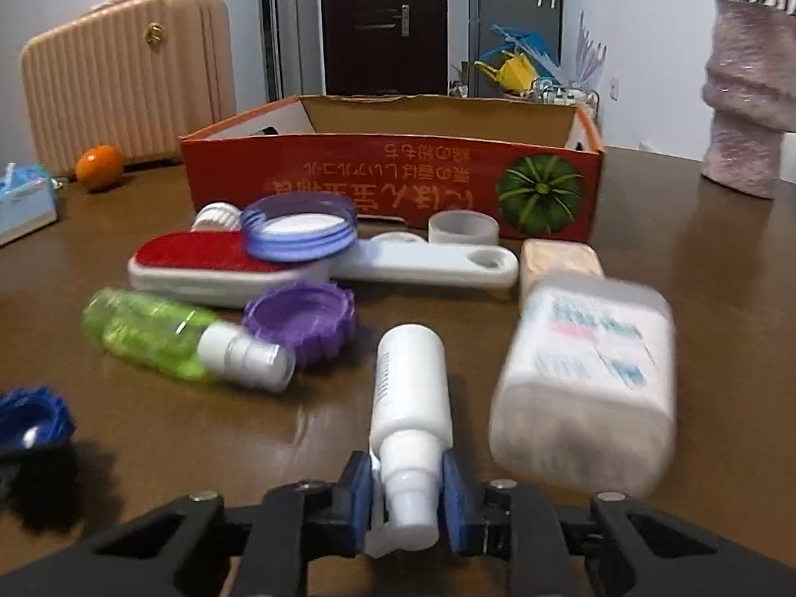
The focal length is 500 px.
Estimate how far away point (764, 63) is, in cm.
38.2
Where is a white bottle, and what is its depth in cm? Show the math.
Location: (410, 437)
Edge pixels: (369, 439), (452, 441)
Span in pixels = √((452 − 369)² + (441 − 439)²) = 83 px
Actual span ≈ 2.6 cm
Depth = focal length × actual span ÷ span in pixels = 500 × 2.6 ÷ 83 = 15.7 cm
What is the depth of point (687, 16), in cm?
94.5
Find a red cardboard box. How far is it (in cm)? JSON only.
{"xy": [406, 159], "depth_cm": 32.4}
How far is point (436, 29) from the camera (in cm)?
400.8
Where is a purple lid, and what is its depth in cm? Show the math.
Location: (306, 316)
Edge pixels: (243, 323), (355, 323)
Span in pixels = 355 − 243 = 112 px
Actual span ≈ 5.2 cm
Depth = focal length × actual span ÷ span in pixels = 500 × 5.2 ÷ 112 = 23.2 cm
